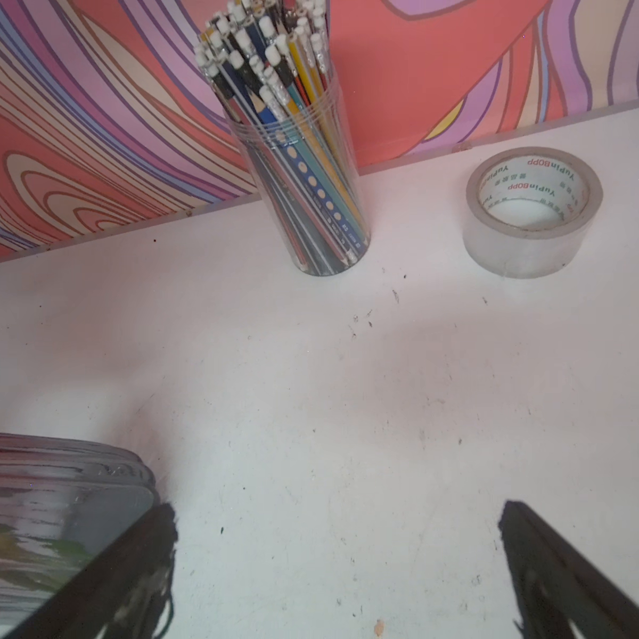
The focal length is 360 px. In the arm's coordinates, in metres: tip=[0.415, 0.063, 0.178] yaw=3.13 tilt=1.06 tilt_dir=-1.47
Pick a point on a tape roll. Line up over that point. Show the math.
Tape roll: pixel (533, 189)
Going straight down, the gripper lands at: (395, 553)
Error right in the image ≈ 0.151 m
Error up in the image ≈ 0.264 m
Image right, in the arm's axes = (cos(yaw), sin(yaw)) = (cos(3.13), sin(3.13)) = (-1.000, 0.012)
Image up, in the arm's axes = (-sin(yaw), cos(yaw)) = (-0.012, -1.000)
Move = error right × image right + error up × image up = 0.151 × (-1.000, 0.012) + 0.264 × (-0.012, -1.000) = (-0.154, -0.262) m
Target = tip + move = (0.415, 0.063) + (-0.154, -0.262) = (0.261, -0.199) m
Distance to move = √((-0.154)² + (-0.262)²) = 0.304 m
Lined up to begin with (within 0.02 m)? 0.304 ≥ 0.02, so no
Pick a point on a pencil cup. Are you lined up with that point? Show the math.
Pencil cup: pixel (299, 152)
Going straight down, the gripper lands at: (395, 553)
Error right in the image ≈ -0.038 m
Error up in the image ≈ 0.219 m
Image right, in the arm's axes = (cos(yaw), sin(yaw)) = (cos(3.13), sin(3.13)) = (-1.000, 0.012)
Image up, in the arm's axes = (-sin(yaw), cos(yaw)) = (-0.012, -1.000)
Move = error right × image right + error up × image up = -0.038 × (-1.000, 0.012) + 0.219 × (-0.012, -1.000) = (0.035, -0.219) m
Target = tip + move = (0.415, 0.063) + (0.035, -0.219) = (0.450, -0.156) m
Distance to move = √(0.035² + (-0.219)²) = 0.222 m
Lined up (within 0.02 m)? 0.222 ≥ 0.02, so no
